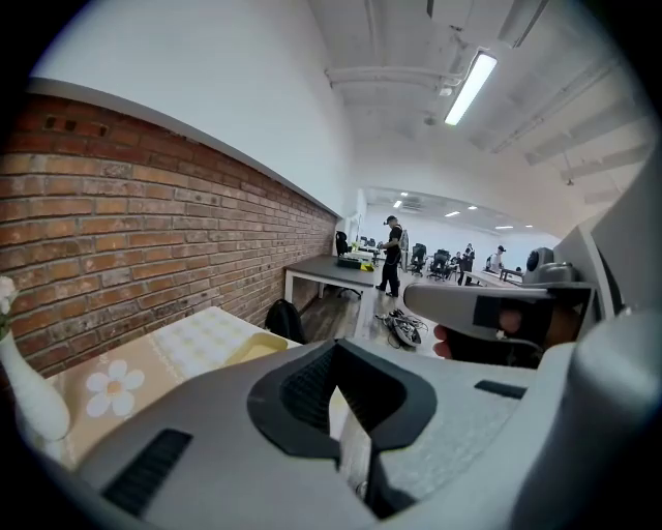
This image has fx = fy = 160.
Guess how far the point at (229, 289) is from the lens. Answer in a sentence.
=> The depth of the point at (229, 289) is 2.7 feet.
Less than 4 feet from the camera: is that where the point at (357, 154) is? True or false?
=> false
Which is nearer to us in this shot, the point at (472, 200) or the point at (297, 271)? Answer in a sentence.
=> Of the two, the point at (472, 200) and the point at (297, 271), the one nearest the camera is the point at (297, 271).
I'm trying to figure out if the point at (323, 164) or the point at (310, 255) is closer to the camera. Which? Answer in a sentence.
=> Comparing the point at (323, 164) and the point at (310, 255), the smaller distance from the camera belongs to the point at (323, 164).
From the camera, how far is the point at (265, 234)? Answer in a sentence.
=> The range from the camera to the point at (265, 234) is 3.5 feet.
